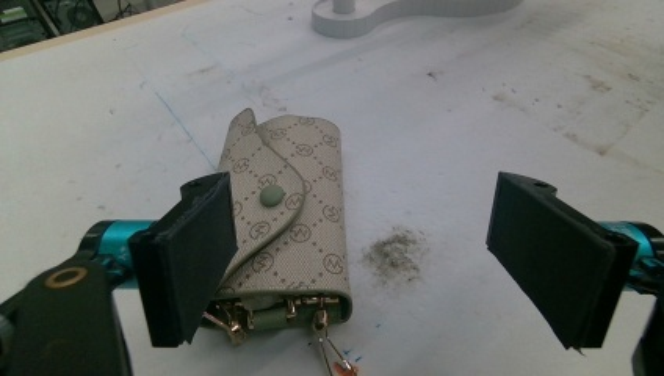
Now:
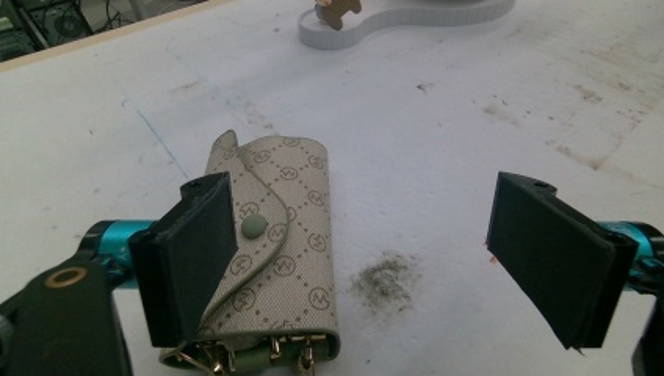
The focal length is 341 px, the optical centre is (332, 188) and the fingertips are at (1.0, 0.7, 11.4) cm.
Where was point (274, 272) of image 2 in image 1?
[290, 238]
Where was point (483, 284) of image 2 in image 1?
[489, 259]
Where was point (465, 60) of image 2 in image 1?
[476, 49]
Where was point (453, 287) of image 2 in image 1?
[460, 261]
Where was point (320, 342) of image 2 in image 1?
[333, 306]
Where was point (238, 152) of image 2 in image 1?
[256, 129]
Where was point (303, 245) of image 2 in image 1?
[318, 215]
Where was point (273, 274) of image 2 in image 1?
[289, 240]
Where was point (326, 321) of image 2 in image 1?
[339, 285]
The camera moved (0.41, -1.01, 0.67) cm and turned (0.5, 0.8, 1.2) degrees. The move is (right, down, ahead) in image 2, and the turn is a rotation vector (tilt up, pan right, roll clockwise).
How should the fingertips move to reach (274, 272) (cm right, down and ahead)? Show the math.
Match in image 1: (290, 238)
Lens distortion: small
Without the rotation = (290, 238) rotated by (-0.5, -0.8, -1.2) degrees = (286, 242)
Parallax in y = 242 - 272 = -30 px
Pixels from centre = 242 - 188 = 54 px
Depth = (focal length * move down - pixels from centre * move ahead) / parallax = (341 * (-1.01) - 54 * 0.67) / (-30) = (-344.41 - 36.18) / (-30) = -380.59 / (-30) = 12.7 cm
Right of the camera = (x - centre x) * depth / focal length = (274 - 332) * 12.7 / 341 = -2.2 cm
Down from the camera = (y - centre y) * depth / focal length = (272 - 188) * 12.7 / 341 = 3.1 cm
Offset = (right, down, depth) - fingertips = (-2.2, 3.1, 12.7) - (1.0, 0.7, 11.4) = (-3.2, 2.4, 1.3) cm
Between the fingers? no
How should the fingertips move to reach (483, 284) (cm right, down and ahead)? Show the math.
Match in image 1: (489, 259)
Lens distortion: small
Without the rotation = (489, 259) rotated by (-0.5, -0.8, -1.2) degrees = (485, 258)
Parallax in y = 258 - 284 = -26 px
Pixels from centre = 258 - 188 = 70 px
Depth = (focal length * move down - pixels from centre * move ahead) / parallax = (341 * (-1.01) - 70 * 0.67) / (-26) = (-344.41 - 46.9) / (-26) = -391.31 / (-26) = 15.1 cm
Right of the camera = (x - centre x) * depth / focal length = (483 - 332) * 15.1 / 341 = 6.7 cm
Down from the camera = (y - centre y) * depth / focal length = (284 - 188) * 15.1 / 341 = 4.3 cm
Offset = (right, down, depth) - fingertips = (6.7, 4.3, 15.1) - (1.0, 0.7, 11.4) = (5.7, 3.6, 3.7) cm
Between the fingers? no
